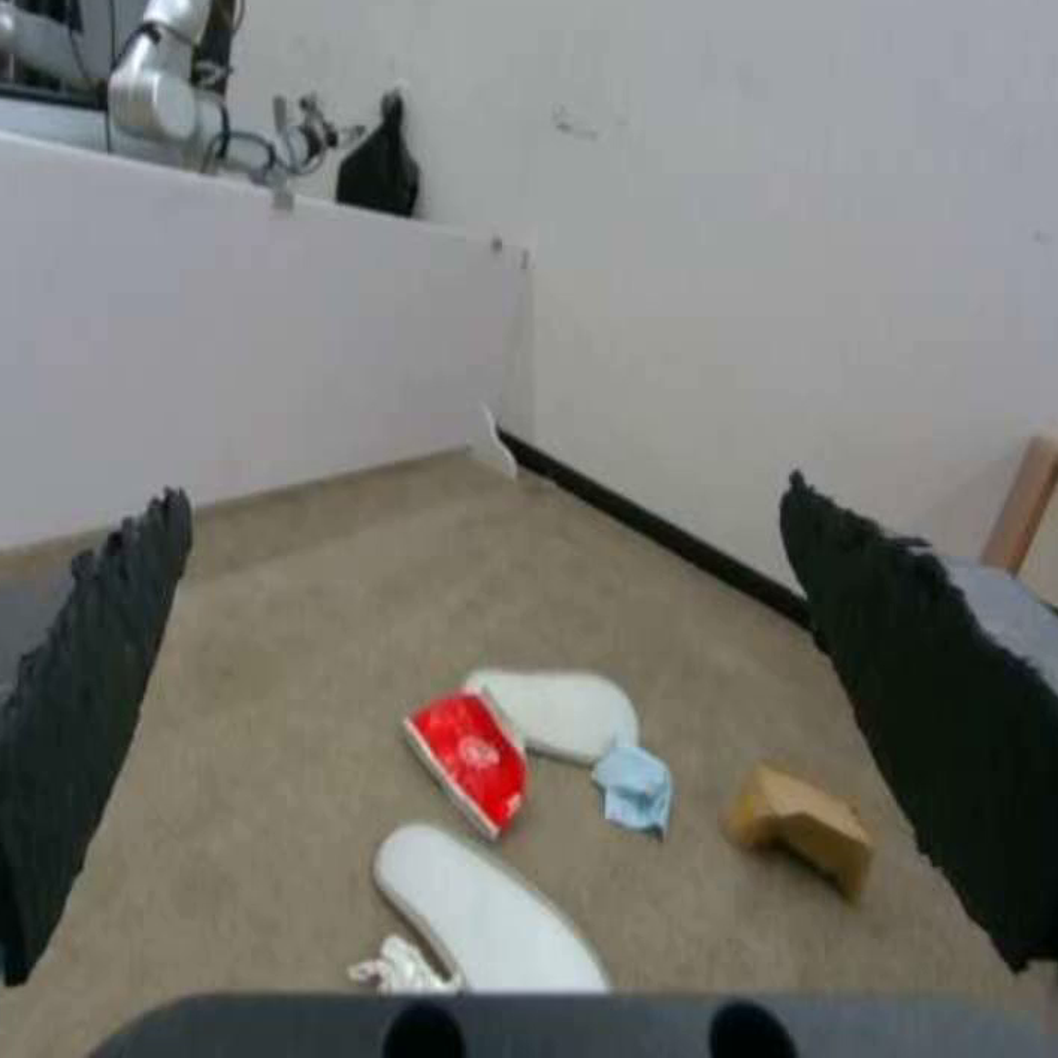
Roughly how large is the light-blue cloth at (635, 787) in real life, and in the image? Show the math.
Actual size ≈ 9.8 cm
Edge pixels: (594, 778), (671, 796)
Size in the image = √((671 − 594)² + (796 − 778)²) = 79 px
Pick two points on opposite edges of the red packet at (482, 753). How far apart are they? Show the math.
Actual size ≈ 9.9 cm
Edge pixels: (443, 784), (513, 730)
Size in the image = √((513 − 443)² + (784 − 730)²) = 88 px
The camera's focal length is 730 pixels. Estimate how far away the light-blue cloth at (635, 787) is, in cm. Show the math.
Depth = focal length × actual size / size in the image = 730 × 9.8 / 79 = 90.6 cm
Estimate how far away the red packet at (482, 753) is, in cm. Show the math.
Depth = focal length × actual size / size in the image = 730 × 9.9 / 88 = 82.1 cm
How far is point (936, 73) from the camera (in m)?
1.360
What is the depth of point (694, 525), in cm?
168.0
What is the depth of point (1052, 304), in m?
1.295
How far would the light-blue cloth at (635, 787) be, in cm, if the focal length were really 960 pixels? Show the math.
Depth = focal length × actual size / size in the image = 960 × 9.8 / 79 = 119.1 cm
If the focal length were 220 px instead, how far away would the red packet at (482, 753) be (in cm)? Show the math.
Depth = focal length × actual size / size in the image = 220 × 9.9 / 88 = 24.8 cm
